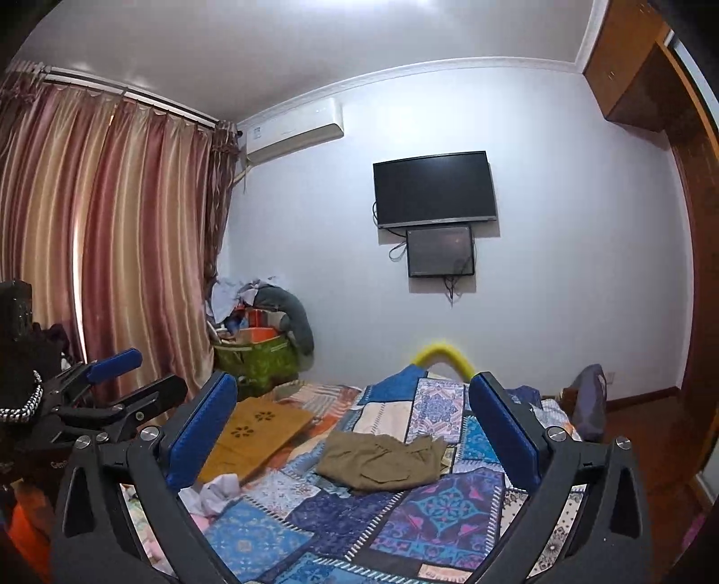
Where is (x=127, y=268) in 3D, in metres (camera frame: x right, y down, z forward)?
(-1.355, -0.178, 1.277)

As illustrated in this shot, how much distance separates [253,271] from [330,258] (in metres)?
0.716

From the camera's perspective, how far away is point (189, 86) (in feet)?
4.527

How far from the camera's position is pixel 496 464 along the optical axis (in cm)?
48.3

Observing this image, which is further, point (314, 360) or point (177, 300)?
point (314, 360)

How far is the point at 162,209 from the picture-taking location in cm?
153.9

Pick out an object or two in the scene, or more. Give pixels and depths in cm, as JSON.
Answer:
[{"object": "green bag", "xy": [259, 362], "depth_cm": 163.4}, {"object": "tan board", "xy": [259, 431], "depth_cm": 83.9}]

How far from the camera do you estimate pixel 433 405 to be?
82.5 centimetres

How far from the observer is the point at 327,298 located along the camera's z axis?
1925mm

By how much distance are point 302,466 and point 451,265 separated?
51.38 inches

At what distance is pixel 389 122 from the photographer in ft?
5.386

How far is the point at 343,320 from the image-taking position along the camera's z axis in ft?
6.210

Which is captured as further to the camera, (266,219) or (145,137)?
(266,219)

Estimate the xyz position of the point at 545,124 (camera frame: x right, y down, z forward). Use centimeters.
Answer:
(128.0, -113.9, 122.1)

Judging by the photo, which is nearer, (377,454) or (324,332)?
(377,454)

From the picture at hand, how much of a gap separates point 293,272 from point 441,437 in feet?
5.371

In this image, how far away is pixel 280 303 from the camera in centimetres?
186.0

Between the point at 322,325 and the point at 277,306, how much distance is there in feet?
1.130
